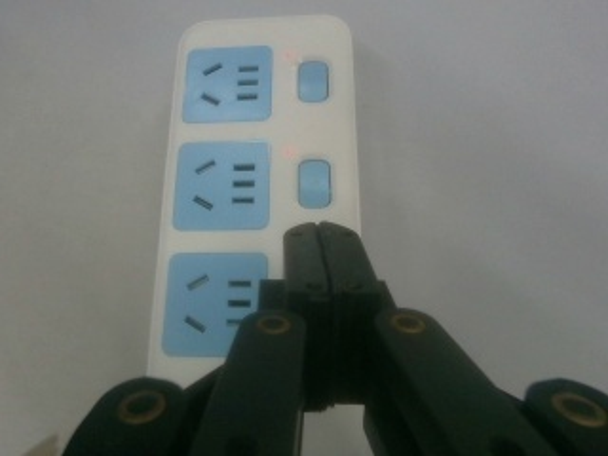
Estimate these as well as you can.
What's the z-distance of the point at <265, 149> from the camera? Reply in plain English.
Roughly 150mm from the viewpoint.
What's the z-distance of the point at <35, 160> from the camera? Reply in plain English.
Roughly 184mm from the viewpoint.
What's the z-distance of the point at <314, 107> from the camera? Reply in plain English.
Roughly 154mm from the viewpoint.
What's the z-distance of the point at <65, 27> from the camera? Reply in plain English.
Roughly 205mm from the viewpoint.
What's the z-distance of the point at <409, 297> from the camera? Reply in plain English.
Roughly 164mm from the viewpoint.
What's the z-distance of the point at <553, 312> from the camera? Reply in plain English.
Roughly 161mm from the viewpoint.
What's the distance from my viewpoint to the point at <202, 270>? Reply in plain English.
It's roughly 138mm from the lens.
